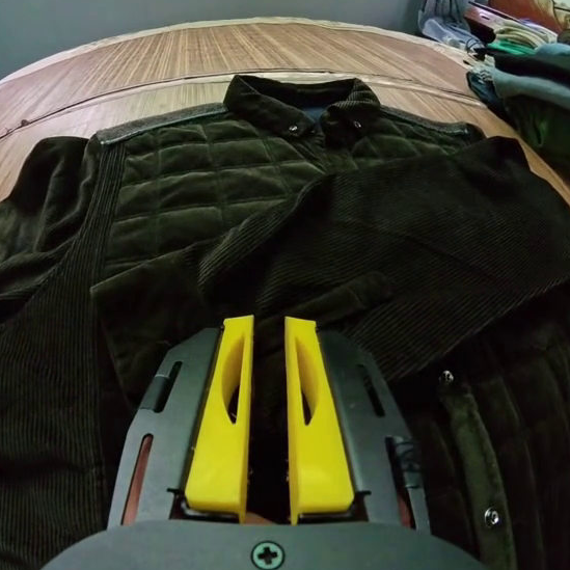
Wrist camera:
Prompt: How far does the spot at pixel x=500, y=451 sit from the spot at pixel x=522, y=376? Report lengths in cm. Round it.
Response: 7

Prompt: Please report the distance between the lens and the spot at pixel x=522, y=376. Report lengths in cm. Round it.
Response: 18

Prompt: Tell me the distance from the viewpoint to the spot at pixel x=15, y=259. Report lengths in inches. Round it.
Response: 7

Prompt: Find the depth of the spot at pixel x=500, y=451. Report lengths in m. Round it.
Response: 0.14

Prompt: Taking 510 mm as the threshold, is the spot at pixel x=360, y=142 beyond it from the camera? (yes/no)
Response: No.

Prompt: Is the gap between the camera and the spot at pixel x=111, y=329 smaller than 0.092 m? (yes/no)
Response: No.

